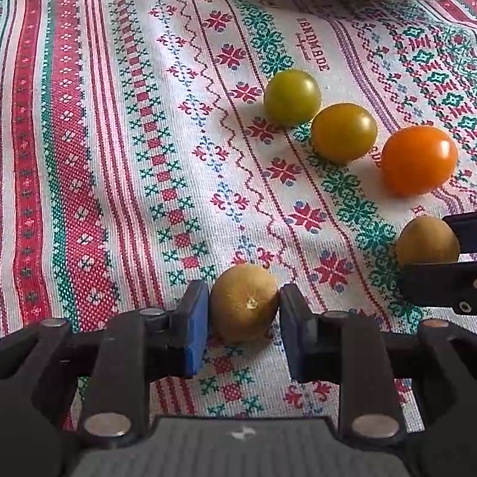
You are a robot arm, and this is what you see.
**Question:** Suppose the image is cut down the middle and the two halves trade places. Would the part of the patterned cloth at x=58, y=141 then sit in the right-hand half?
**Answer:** yes

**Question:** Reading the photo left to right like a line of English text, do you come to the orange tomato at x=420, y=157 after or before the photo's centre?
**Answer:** after

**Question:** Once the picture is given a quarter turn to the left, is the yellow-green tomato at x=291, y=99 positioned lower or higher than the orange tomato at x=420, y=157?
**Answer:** lower

